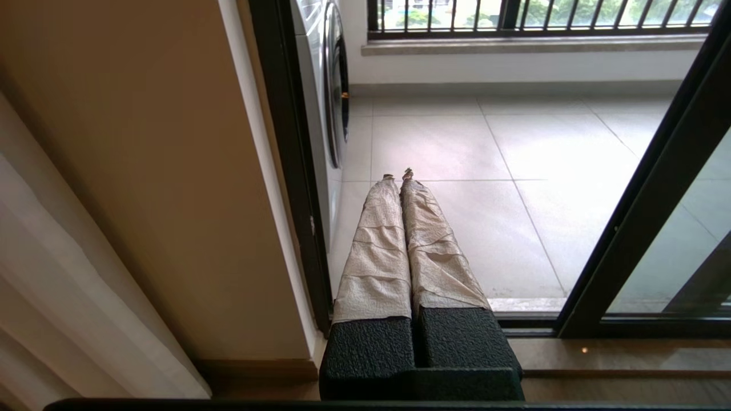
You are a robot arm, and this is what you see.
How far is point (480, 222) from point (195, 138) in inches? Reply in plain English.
It comes to 44 inches.
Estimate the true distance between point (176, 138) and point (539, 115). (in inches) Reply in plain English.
Estimated: 72 inches.
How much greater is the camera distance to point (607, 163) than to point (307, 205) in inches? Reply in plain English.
37 inches more distance.
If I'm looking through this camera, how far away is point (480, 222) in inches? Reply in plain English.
It's 53 inches away.
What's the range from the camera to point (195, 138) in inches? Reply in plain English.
Depth: 17 inches.
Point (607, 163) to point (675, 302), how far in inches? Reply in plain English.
31 inches or so.
